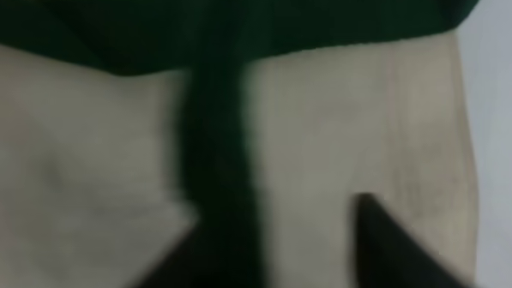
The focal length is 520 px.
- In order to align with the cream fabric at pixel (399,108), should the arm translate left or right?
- right
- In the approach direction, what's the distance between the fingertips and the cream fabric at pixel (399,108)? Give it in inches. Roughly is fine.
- 5 inches
